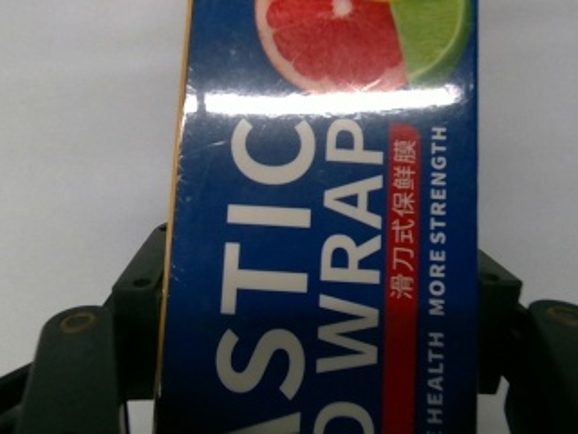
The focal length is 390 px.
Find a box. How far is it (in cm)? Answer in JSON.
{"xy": [322, 299], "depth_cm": 6.6}
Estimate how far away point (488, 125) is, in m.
0.123
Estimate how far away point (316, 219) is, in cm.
6.7
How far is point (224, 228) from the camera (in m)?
0.068
